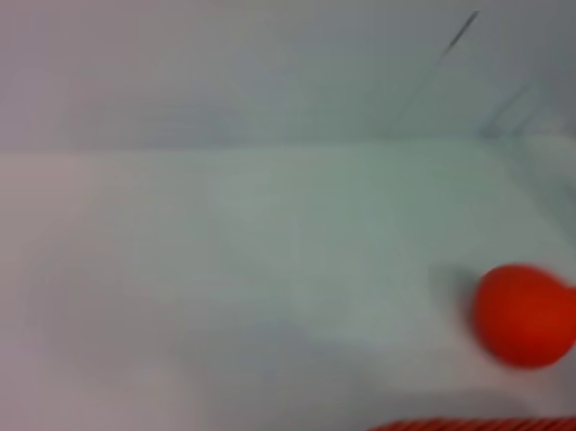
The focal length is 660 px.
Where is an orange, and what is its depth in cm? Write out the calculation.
Pixel: (531, 315)
Opposite edges: (518, 368), (558, 278)
Apparent size = √((558 − 518)² + (368 − 278)²) = 98 px
Physical size ≈ 7.6 cm
Depth = focal length × physical size / apparent size = 660 × 7.6 / 98 = 51.2 cm
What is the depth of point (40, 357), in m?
0.328
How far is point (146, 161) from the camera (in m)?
0.470
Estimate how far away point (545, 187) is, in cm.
79.7
